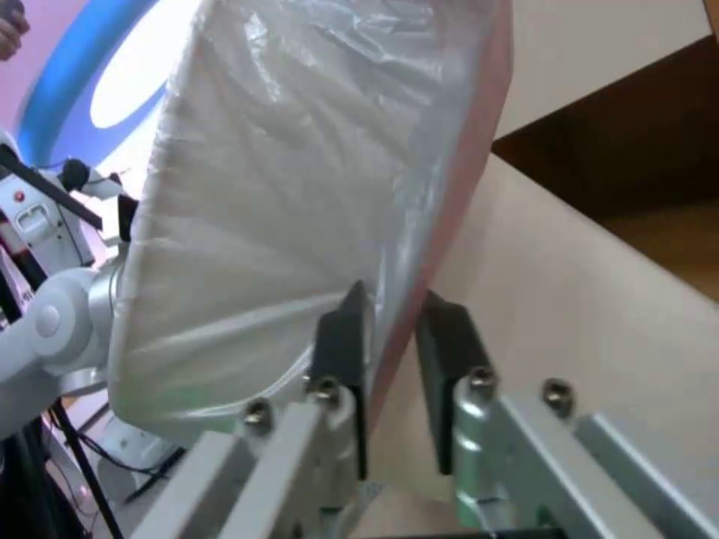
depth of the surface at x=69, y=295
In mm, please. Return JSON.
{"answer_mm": 353}
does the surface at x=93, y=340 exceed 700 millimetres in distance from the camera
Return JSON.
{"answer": false}
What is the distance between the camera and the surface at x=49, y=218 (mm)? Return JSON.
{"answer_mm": 1614}
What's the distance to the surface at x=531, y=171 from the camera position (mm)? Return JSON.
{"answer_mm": 698}
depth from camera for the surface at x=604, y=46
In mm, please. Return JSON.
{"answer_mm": 320}
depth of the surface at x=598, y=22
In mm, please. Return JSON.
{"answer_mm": 313}
